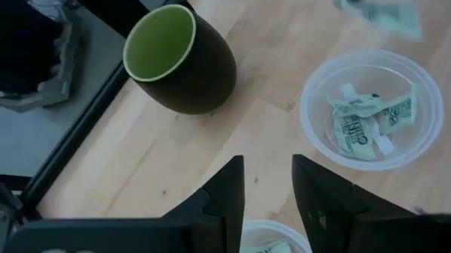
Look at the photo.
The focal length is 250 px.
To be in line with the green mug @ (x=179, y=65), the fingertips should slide 6.7 centimeters to the left.
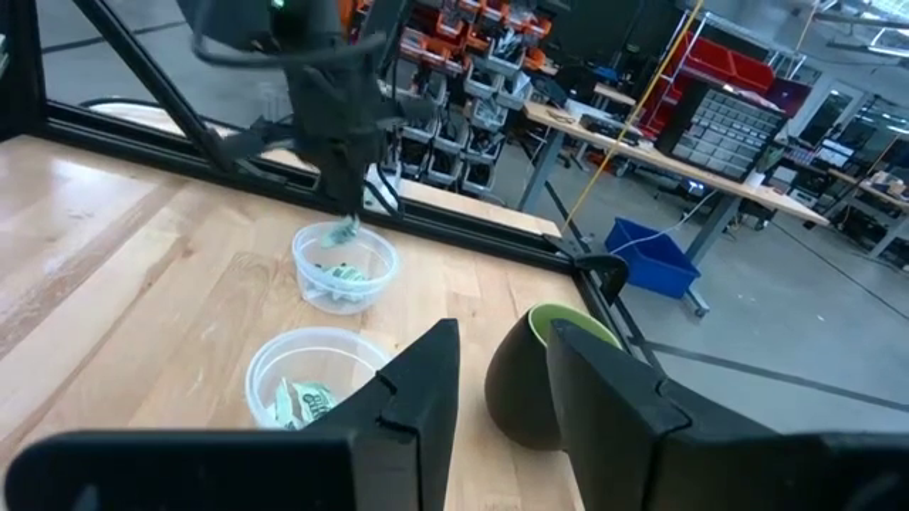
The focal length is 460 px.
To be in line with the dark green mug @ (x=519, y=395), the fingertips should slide 3.7 centimeters to the right.
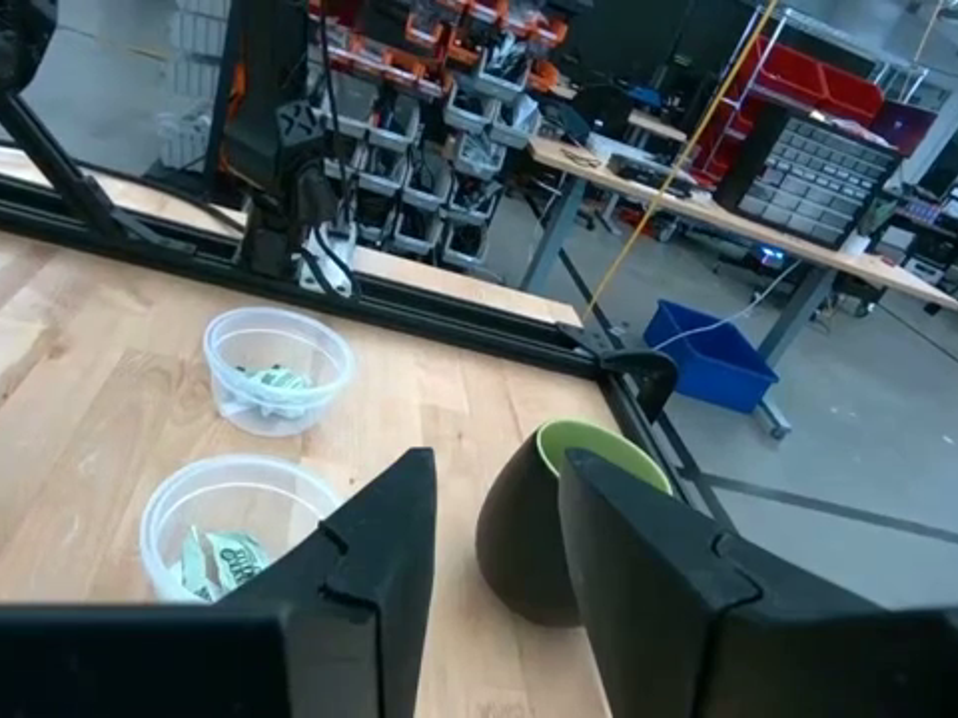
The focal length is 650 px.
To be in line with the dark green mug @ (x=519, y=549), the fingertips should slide 3.7 centimeters to the right.
